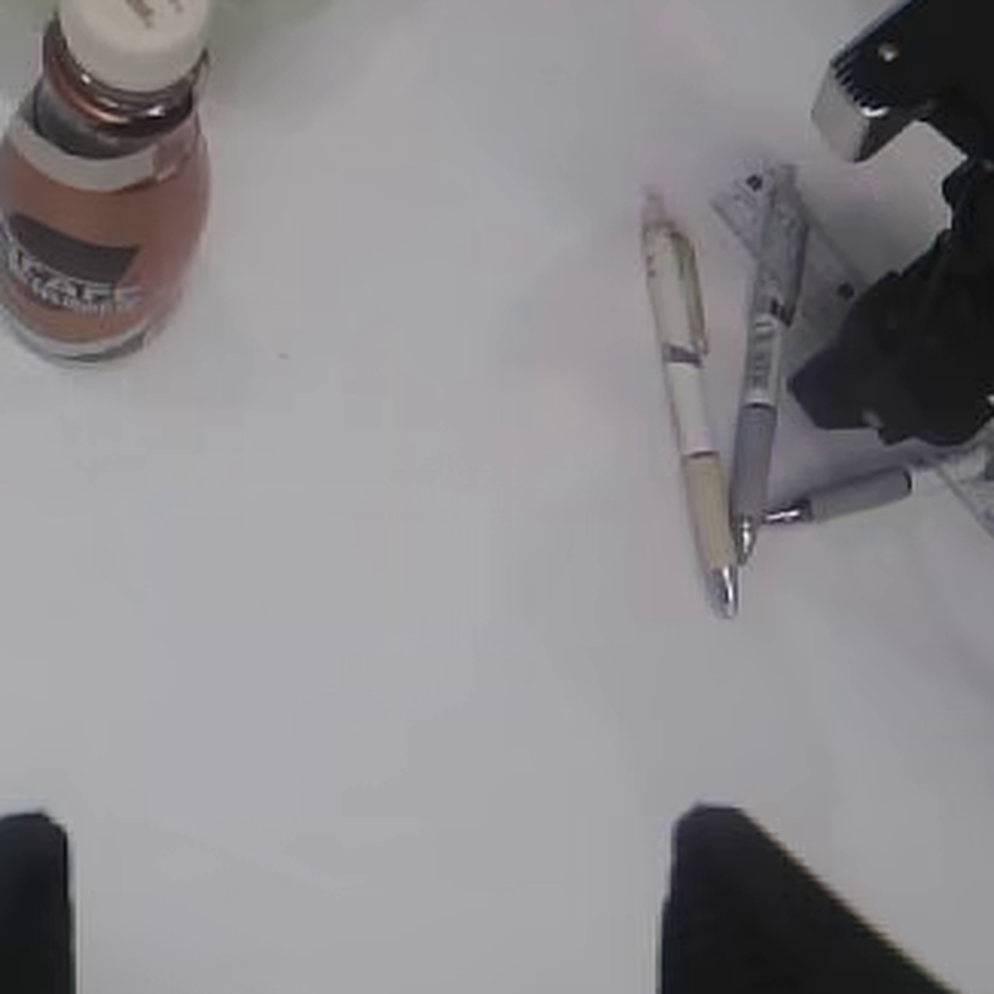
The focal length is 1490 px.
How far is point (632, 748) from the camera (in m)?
0.481
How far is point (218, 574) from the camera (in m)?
0.462
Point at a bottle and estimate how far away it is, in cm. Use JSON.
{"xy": [102, 169], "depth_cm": 36.1}
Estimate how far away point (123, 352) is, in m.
0.468
